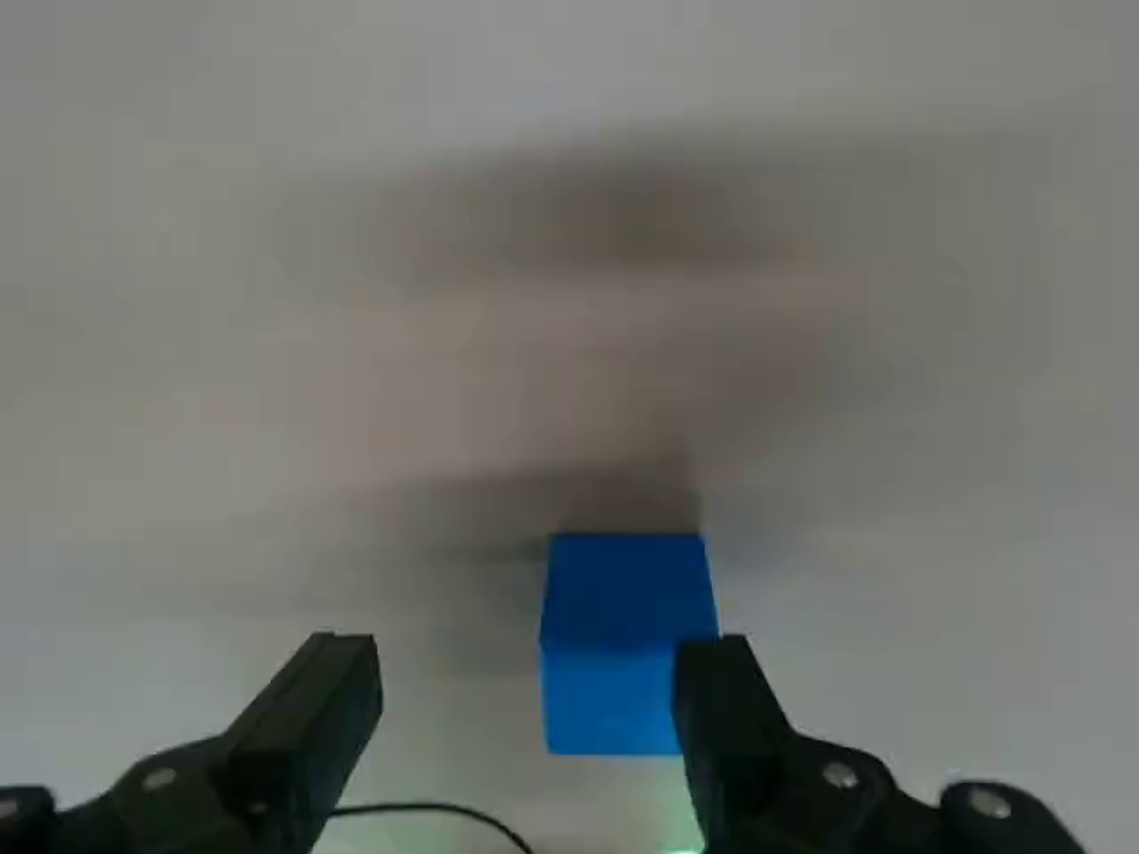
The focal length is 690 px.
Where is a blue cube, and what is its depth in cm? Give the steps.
Position in the image: (627, 595)
Endpoints: (629, 534), (629, 755)
Apparent span = 755 − 534 = 221 px
Physical span ≈ 6.5 cm
Distance = focal length × physical span ÷ apparent span = 690 × 6.5 ÷ 221 = 20.3 cm
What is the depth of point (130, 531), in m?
0.232
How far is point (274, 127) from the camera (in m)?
0.165
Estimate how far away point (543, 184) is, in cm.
17.0
